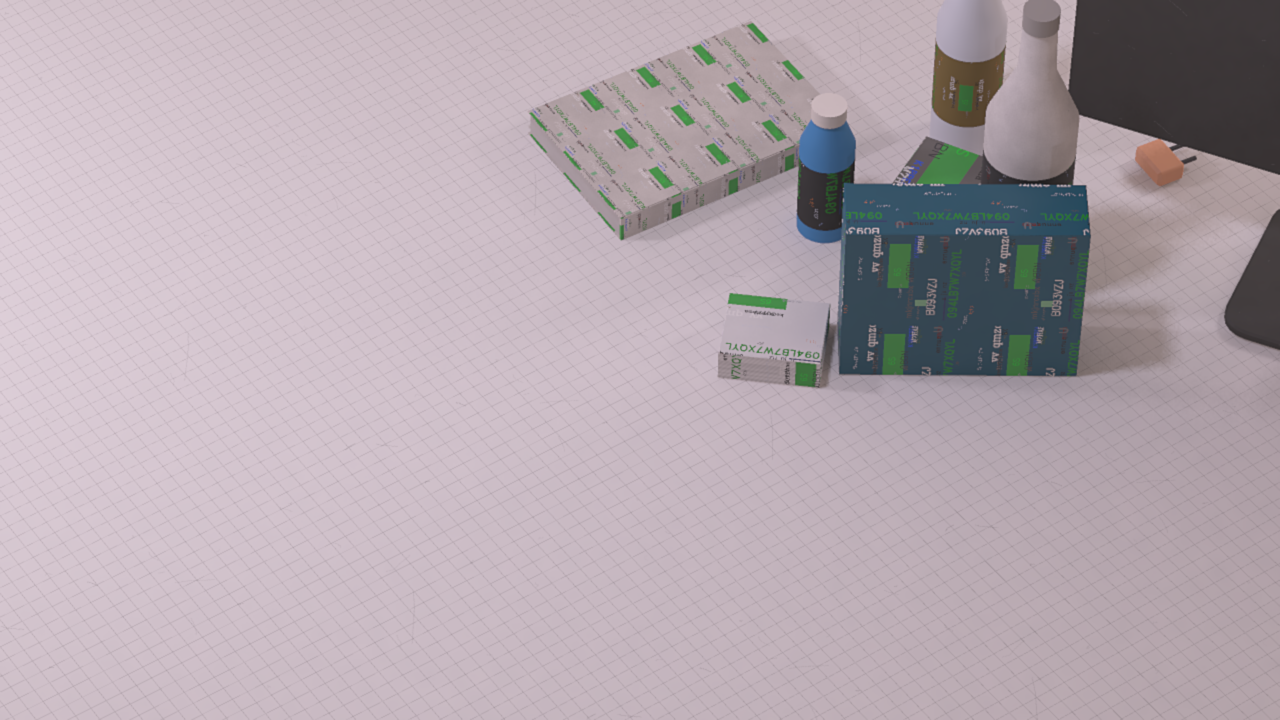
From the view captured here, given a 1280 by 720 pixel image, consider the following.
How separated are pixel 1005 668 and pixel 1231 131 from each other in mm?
519

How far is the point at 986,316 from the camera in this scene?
3.690 metres

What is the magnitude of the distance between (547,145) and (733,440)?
376 mm

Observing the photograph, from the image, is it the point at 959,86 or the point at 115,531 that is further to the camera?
the point at 959,86

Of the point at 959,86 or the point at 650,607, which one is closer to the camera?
the point at 650,607

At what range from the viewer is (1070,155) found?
368.8 centimetres

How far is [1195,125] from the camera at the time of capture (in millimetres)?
3744

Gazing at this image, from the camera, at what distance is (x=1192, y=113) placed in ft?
12.258

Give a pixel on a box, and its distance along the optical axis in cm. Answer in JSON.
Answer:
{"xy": [962, 279], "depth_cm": 366.0}

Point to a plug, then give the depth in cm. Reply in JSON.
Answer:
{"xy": [1161, 161], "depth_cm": 389.7}

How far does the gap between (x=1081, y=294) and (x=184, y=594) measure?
0.761 meters

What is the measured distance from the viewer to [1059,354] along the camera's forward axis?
3.720 meters

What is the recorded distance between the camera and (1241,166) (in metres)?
3.918

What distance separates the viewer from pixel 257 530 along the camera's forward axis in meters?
3.617

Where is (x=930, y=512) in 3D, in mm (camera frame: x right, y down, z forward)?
(233, 122, 3633)

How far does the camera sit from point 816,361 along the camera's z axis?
371.0cm

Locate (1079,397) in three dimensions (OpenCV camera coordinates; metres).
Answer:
(0.361, 0.031, 3.723)

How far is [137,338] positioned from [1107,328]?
80.8 centimetres
